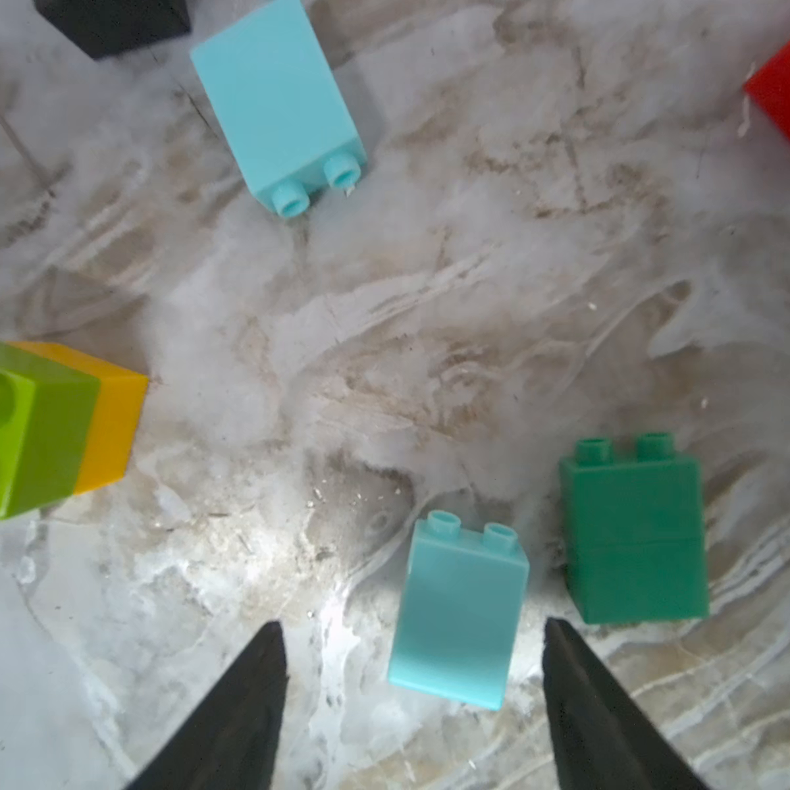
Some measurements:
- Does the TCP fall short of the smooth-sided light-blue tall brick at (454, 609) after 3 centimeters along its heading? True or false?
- False.
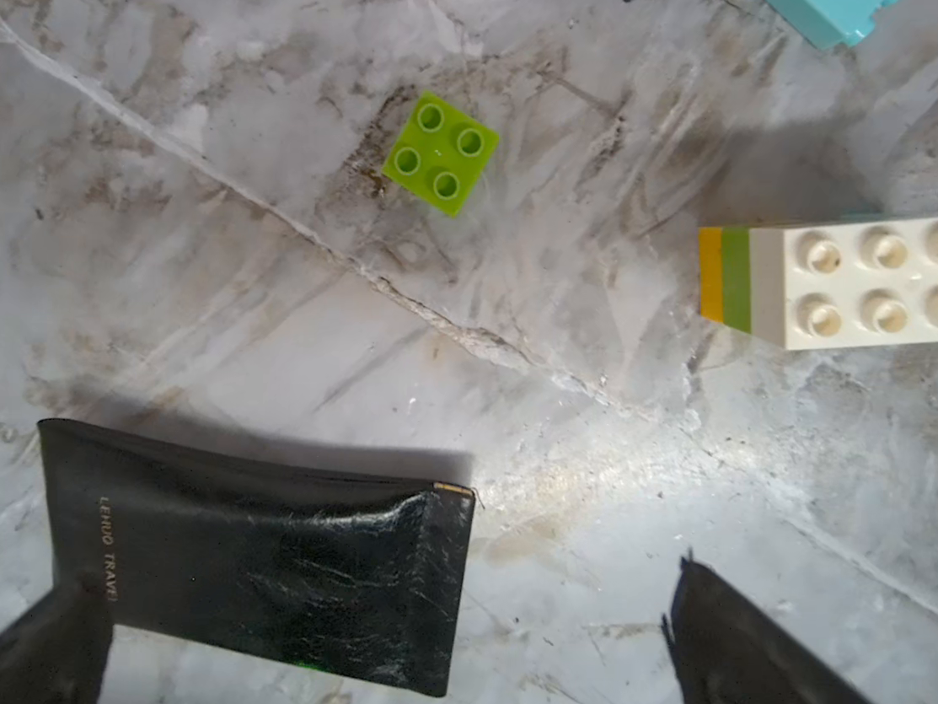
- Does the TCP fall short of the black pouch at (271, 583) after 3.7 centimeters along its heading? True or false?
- True.
